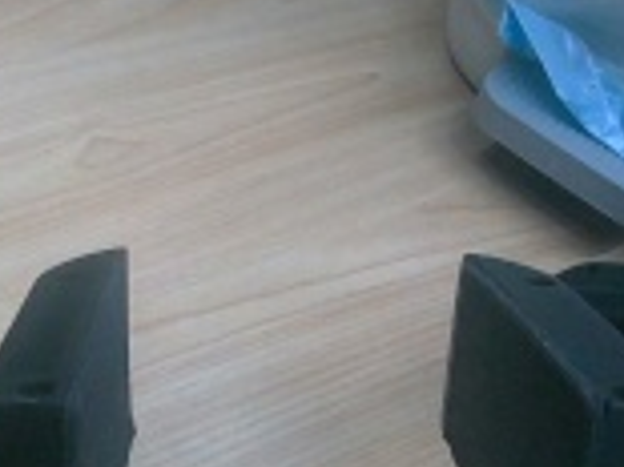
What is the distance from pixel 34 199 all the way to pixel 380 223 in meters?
0.100

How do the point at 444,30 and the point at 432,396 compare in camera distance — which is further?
the point at 444,30

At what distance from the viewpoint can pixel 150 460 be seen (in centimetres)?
19.4

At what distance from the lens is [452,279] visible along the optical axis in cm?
25.4

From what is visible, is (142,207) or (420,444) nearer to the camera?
(420,444)

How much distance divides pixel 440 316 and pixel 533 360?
0.513 feet

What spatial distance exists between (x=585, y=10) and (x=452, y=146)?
5.7 cm

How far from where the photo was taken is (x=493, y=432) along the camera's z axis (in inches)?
3.83

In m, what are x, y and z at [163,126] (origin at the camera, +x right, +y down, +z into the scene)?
(-0.046, -0.033, 0.269)

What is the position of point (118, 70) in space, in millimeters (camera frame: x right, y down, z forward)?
(-63, -52, 281)

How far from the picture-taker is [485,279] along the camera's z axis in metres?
0.102

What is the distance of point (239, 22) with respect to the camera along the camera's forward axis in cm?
31.3

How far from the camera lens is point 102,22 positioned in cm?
29.6

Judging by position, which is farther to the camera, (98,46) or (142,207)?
(98,46)

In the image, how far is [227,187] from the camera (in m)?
0.258

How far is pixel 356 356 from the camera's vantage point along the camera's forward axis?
22.8cm

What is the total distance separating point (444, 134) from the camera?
296 mm

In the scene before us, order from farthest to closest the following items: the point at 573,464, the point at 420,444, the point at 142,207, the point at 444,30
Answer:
the point at 444,30
the point at 142,207
the point at 420,444
the point at 573,464

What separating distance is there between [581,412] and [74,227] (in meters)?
0.180

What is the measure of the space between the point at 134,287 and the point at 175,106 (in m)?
0.074

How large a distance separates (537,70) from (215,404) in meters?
0.144

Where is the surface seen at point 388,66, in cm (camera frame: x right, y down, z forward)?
(2.5, -5.7, 31.3)

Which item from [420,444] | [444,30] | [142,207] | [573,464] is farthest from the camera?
[444,30]
